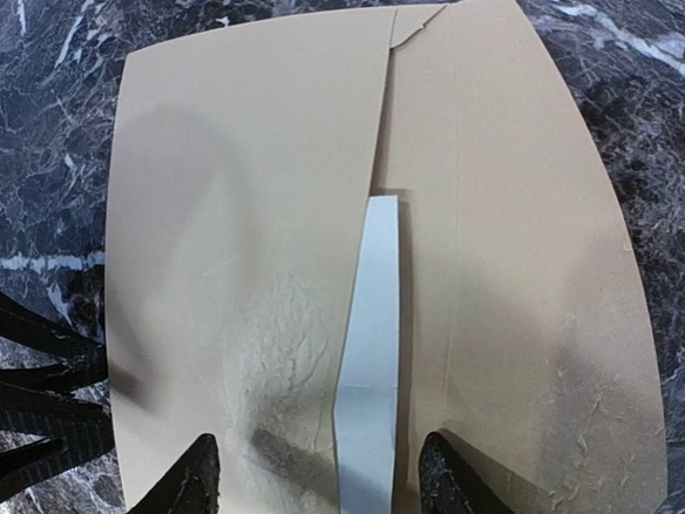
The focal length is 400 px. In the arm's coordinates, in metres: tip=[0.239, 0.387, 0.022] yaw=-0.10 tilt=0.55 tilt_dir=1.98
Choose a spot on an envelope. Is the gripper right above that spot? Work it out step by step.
Envelope: pixel (259, 130)
Going straight down, the gripper lands at: (324, 446)
Error right in the image ≈ -0.019 m
Error up in the image ≈ 0.086 m
Image right, in the arm's axes = (cos(yaw), sin(yaw)) = (cos(-0.10), sin(-0.10)) = (0.995, -0.100)
Image up, in the arm's axes = (-sin(yaw), cos(yaw)) = (0.100, 0.995)
Move = error right * image right + error up * image up = -0.019 * (0.995, -0.100) + 0.086 * (0.100, 0.995) = (-0.010, 0.087) m
New position = tip + move = (0.239, 0.387) + (-0.010, 0.087) = (0.229, 0.474) m
Distance to move = sqrt((-0.010)^2 + 0.087^2) = 0.088 m
Lined up (within 0.02 m)? 0.088 >= 0.02, so no
